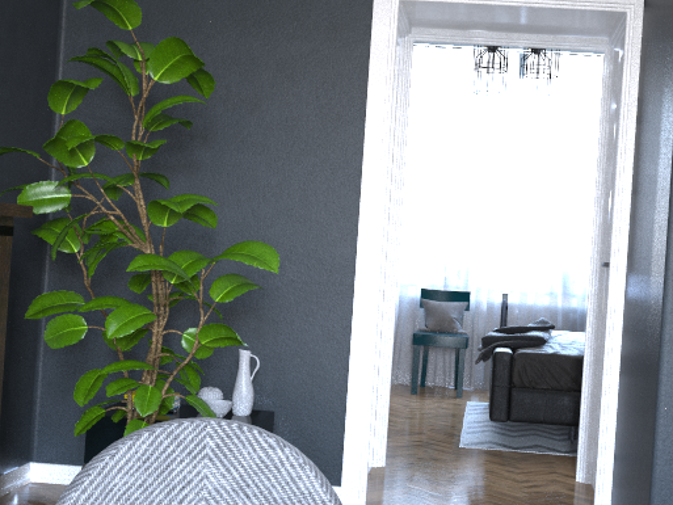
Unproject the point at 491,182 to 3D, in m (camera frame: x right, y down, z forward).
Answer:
(1.27, -0.57, 9.45)

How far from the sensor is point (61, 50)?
5.16 m

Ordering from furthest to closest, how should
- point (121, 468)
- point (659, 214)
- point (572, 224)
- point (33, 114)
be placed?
point (572, 224), point (33, 114), point (659, 214), point (121, 468)

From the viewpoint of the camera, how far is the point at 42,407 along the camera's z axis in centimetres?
517

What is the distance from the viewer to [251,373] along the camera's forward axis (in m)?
5.05

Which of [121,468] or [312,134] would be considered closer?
[121,468]

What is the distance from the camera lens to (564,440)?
23.1 feet

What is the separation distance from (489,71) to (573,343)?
1.98 m

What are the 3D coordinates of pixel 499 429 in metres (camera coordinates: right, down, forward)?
(1.03, 1.12, 7.33)

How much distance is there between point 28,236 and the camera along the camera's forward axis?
497cm

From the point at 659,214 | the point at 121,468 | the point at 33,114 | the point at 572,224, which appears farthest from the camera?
the point at 572,224

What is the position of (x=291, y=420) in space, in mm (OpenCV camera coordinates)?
(-189, 720, 5023)

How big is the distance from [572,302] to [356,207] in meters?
4.74

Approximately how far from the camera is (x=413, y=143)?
9460 millimetres

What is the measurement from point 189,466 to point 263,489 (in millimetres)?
124

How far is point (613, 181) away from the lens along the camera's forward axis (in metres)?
5.67

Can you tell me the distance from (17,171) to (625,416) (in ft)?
8.62

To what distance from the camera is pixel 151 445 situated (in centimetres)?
189

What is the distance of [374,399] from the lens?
5826 millimetres

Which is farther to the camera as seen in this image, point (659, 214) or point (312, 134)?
point (312, 134)

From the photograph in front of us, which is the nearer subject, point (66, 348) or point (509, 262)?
point (66, 348)

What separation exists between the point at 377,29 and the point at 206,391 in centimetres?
167

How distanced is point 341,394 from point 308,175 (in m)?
0.95
